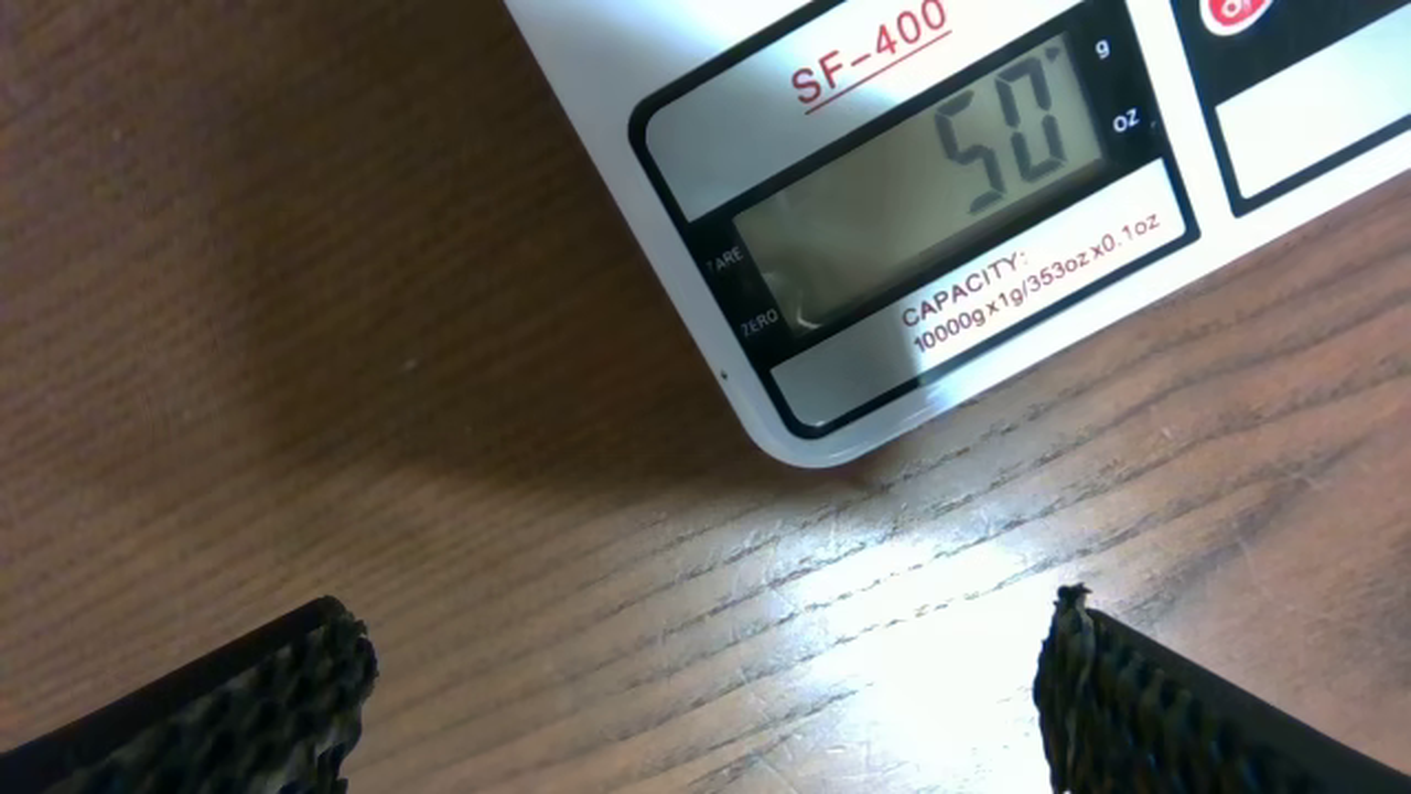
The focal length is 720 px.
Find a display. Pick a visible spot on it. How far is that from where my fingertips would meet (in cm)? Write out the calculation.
Where the fingertips would meet: at (699, 651), depth ≈ 9.5 cm
Display: at (949, 175), depth ≈ 10.2 cm
Ahead = object depth − fingertip depth = 10.2 − 9.5 = 0.7 cm
Right of the fingertips ≈ 3.6 cm
Down from the fingertips ≈ -6.6 cm
Total distance = √(ahead² + right² + down²) = √(0.7² + 3.6² + (-6.6)²) = 7.6 cm
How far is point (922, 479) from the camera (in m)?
0.131
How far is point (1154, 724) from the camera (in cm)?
7.6
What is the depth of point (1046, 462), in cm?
13.1
